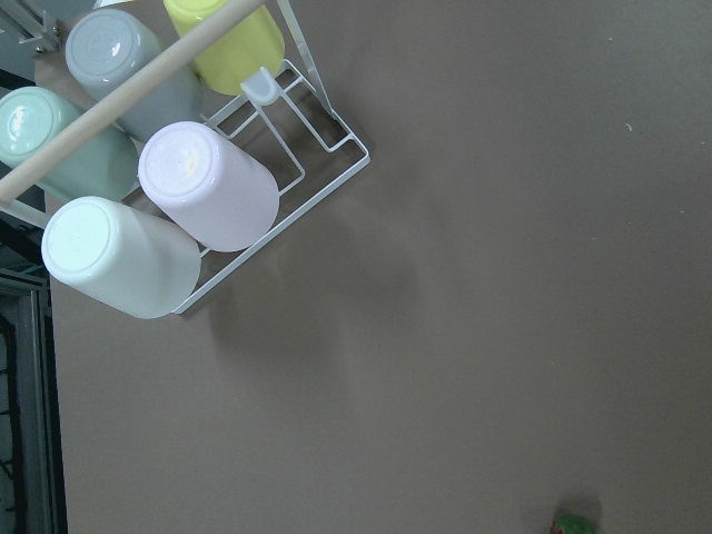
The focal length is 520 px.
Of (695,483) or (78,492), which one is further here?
(78,492)

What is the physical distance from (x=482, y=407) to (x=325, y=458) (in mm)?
134

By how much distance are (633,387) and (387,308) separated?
0.662 feet

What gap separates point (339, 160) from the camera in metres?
0.47

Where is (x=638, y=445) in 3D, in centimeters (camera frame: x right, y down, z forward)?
(21.5, 13.4, 39.3)

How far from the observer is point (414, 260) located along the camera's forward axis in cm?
44.6

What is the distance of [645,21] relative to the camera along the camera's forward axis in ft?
1.51

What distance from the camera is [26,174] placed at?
1.027 feet

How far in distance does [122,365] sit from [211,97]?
265 mm

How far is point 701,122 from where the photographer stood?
43.7cm

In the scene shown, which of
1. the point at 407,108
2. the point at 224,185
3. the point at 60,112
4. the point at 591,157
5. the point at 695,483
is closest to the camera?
the point at 224,185

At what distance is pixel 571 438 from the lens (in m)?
0.40

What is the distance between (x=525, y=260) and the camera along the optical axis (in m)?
0.43

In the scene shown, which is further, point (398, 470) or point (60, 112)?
point (398, 470)

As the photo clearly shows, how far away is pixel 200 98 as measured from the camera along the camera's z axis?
0.41m

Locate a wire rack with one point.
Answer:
(363,158)

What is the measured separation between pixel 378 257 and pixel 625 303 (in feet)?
0.67

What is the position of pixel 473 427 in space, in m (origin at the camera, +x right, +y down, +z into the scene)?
(0.093, 0.126, 0.412)
